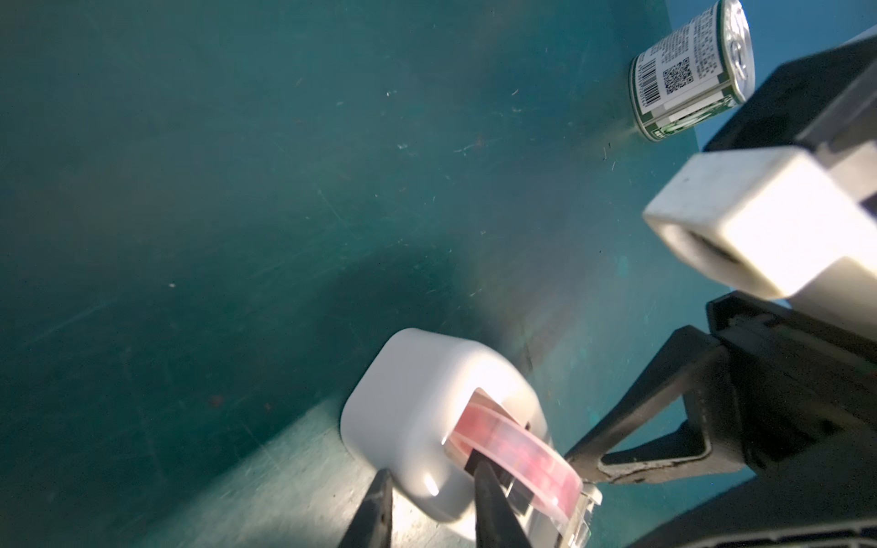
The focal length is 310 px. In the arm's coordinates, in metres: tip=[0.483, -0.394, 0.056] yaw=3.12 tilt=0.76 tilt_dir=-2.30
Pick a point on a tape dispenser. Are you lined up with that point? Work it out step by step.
Tape dispenser: pixel (408, 389)
Spot straight below the gripper: (435, 454)
Error right in the picture ≈ -0.004 m
Error up in the picture ≈ 0.017 m
Picture right, in the arm's axes = (cos(yaw), sin(yaw)) = (cos(3.12), sin(3.12)) = (-1.000, 0.022)
Picture up, in the arm's axes = (-sin(yaw), cos(yaw)) = (-0.022, -1.000)
Move = error right × picture right + error up × picture up = -0.004 × (-1.000, 0.022) + 0.017 × (-0.022, -1.000) = (0.004, -0.017) m
Goal = tip + move = (0.483, -0.394) + (0.004, -0.017) = (0.487, -0.411) m
Length of the move = √(0.004² + (-0.017)²) = 0.017 m
Lined up (within 0.02 m)? 0.017 < 0.02, so yes
